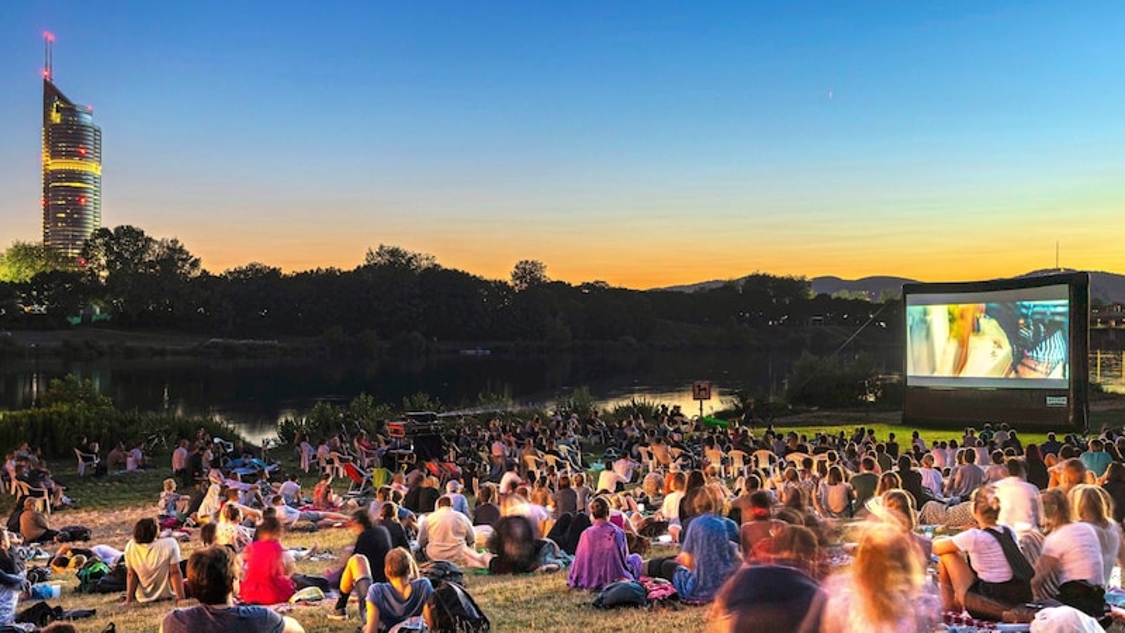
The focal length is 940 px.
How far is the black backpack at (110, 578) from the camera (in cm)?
815.6
